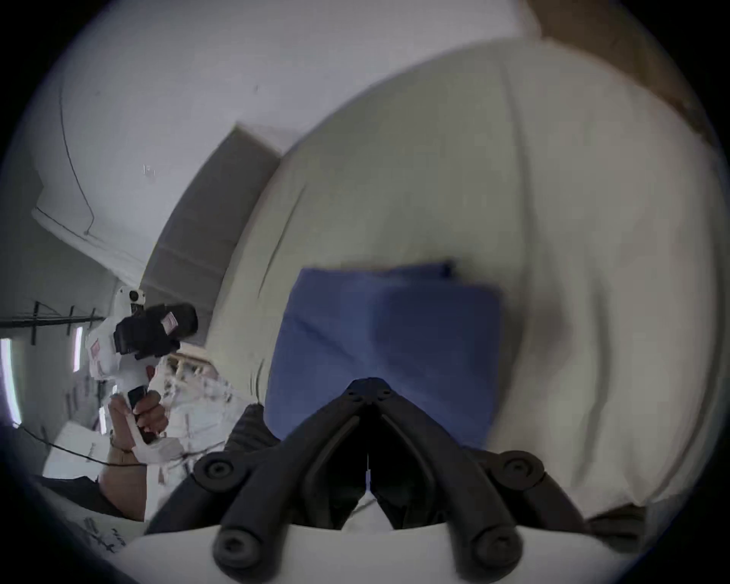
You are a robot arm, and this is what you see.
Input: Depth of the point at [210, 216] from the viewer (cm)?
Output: Approx. 76.5 centimeters
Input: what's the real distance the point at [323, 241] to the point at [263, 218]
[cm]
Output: Approx. 47.8 centimeters
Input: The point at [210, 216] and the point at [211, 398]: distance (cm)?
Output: Approx. 187.6 centimeters
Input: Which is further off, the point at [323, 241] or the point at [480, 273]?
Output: The point at [323, 241]
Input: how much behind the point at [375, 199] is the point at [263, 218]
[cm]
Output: Approx. 38.1 centimeters
